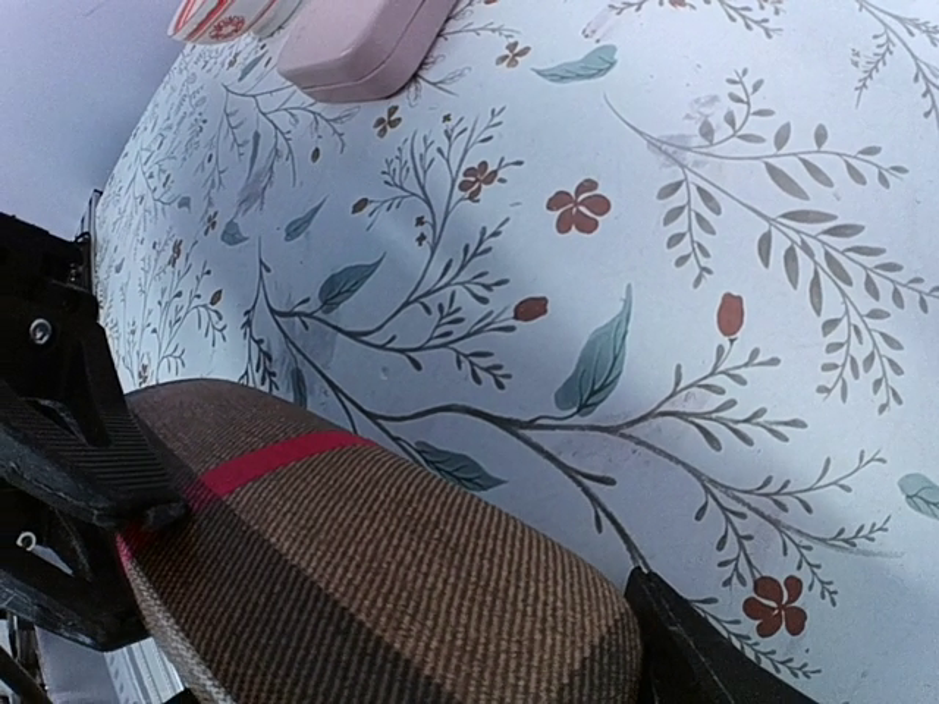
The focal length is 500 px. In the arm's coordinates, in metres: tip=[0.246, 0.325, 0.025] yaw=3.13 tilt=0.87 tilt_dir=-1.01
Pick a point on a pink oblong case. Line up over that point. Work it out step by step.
Pink oblong case: at (349, 50)
Where the gripper would land: (478, 605)
Offset right in the image ≈ -0.043 m
Offset up in the image ≈ 0.170 m
Image right, in the arm's axes = (cos(yaw), sin(yaw)) = (cos(3.13), sin(3.13)) = (-1.000, 0.012)
Image up, in the arm's axes = (-sin(yaw), cos(yaw)) = (-0.012, -1.000)
Move = offset right · image right + offset up · image up = -0.043 · (-1.000, 0.012) + 0.170 · (-0.012, -1.000) = (0.041, -0.171) m
New position = tip + move = (0.246, 0.325) + (0.041, -0.171) = (0.287, 0.154) m
Length of the move = √(0.041² + (-0.171)²) = 0.176 m
Lined up before moving (within 0.02 m)? 0.176 ≥ 0.02, so no
